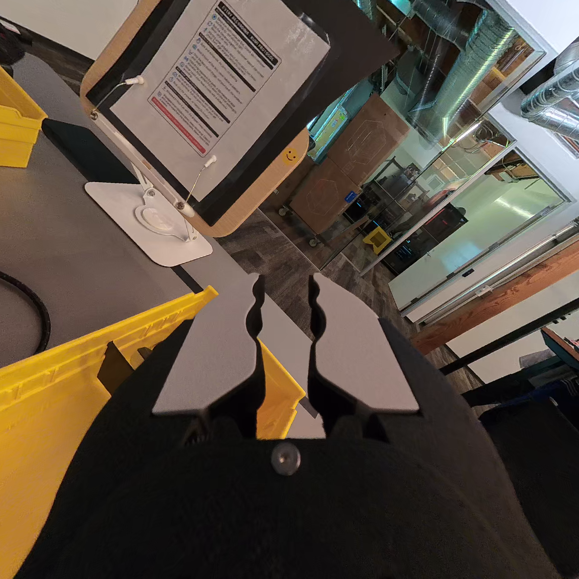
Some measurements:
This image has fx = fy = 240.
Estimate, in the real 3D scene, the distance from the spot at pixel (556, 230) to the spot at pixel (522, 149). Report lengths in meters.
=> 1.08 meters
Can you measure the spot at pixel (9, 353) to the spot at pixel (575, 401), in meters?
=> 3.22 meters
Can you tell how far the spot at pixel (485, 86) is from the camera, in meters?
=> 3.61 meters
